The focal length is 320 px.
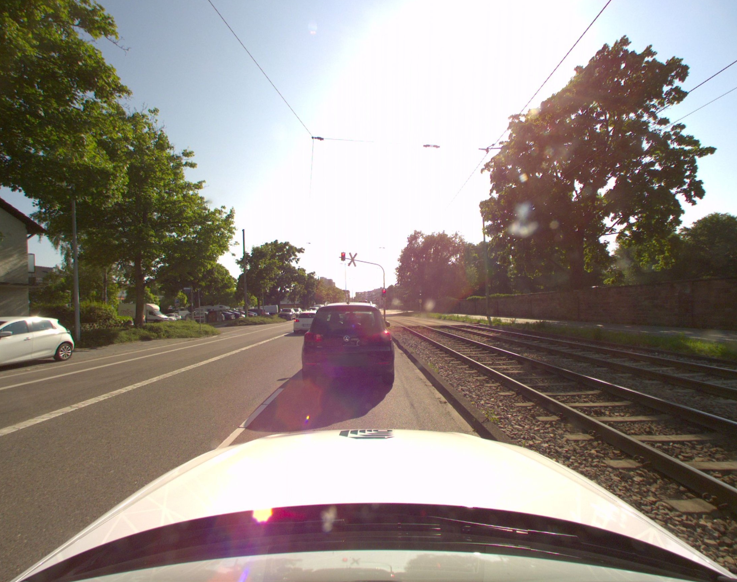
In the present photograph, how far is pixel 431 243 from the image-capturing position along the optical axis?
228ft

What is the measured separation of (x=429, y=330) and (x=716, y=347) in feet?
44.9

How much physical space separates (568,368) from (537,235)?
1448cm

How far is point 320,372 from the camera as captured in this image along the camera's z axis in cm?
618

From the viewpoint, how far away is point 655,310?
16.1m

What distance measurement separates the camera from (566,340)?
13.0 m

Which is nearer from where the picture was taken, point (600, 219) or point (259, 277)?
point (600, 219)

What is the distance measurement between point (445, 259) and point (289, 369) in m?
65.8

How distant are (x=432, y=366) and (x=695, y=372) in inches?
217

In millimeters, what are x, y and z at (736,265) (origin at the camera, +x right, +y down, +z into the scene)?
(60379, -4068, 55139)

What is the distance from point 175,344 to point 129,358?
17.2 ft

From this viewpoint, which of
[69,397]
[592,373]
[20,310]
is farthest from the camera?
[20,310]

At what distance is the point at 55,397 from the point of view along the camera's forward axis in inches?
222

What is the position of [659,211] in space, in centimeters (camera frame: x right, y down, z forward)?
(1731, -466, 2005)

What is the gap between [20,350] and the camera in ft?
31.2

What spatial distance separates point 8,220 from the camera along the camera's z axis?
17.9 metres

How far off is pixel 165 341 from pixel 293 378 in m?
14.3

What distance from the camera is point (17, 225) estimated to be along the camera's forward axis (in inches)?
720

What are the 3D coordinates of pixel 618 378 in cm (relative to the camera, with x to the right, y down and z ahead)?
(505, 175, 664)

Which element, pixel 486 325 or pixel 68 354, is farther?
pixel 486 325

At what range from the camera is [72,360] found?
11156mm

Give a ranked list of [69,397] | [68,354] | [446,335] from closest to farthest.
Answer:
[69,397], [68,354], [446,335]

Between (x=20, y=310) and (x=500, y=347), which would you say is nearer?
(x=500, y=347)
